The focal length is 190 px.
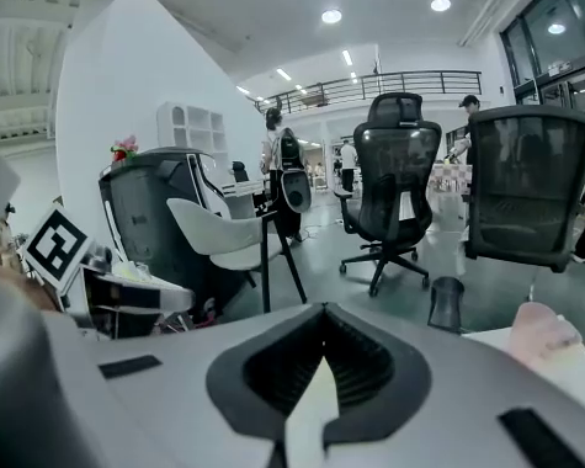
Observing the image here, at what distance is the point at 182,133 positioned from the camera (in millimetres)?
2013

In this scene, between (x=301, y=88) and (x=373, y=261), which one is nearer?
(x=373, y=261)

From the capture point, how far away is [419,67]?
128.26 inches

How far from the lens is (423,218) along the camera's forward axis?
35.75 inches

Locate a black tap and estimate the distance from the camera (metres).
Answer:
(446, 303), 0.161 metres

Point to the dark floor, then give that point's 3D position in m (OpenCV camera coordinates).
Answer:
[346, 280], at (0.390, 0.346, 1.316)

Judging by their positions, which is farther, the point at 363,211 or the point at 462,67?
the point at 462,67

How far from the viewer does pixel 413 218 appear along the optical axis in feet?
2.89

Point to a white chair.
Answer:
(219, 235)

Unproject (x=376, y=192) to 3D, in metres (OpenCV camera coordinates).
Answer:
(0.456, -0.223, 0.929)

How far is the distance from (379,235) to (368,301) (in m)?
0.42

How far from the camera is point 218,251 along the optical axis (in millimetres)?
810

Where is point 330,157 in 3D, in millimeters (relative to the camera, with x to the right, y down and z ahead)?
(1098, -2295, 5137)

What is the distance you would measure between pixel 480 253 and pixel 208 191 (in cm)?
152.8

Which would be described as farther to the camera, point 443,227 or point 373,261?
point 443,227

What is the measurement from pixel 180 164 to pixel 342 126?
17.466 ft

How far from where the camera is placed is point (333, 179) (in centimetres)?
530.7

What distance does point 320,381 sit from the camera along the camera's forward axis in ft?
0.93

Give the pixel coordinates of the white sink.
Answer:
(569,366)

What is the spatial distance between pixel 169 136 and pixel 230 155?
1106mm

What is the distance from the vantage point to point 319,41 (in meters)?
3.83
